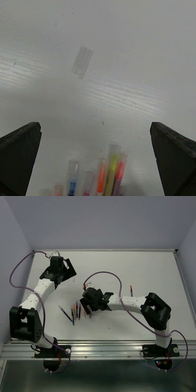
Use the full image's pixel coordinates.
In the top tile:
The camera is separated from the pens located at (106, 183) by 315 mm.
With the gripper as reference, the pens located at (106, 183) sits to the right.
